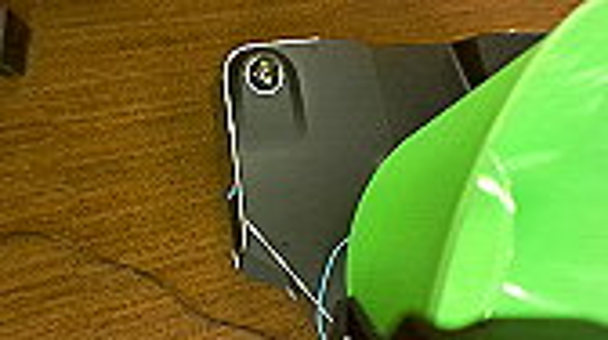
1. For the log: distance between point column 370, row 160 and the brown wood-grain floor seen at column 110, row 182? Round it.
approximately 21 inches
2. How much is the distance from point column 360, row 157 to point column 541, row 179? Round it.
approximately 11 inches
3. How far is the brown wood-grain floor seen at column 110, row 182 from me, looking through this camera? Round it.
approximately 27 inches
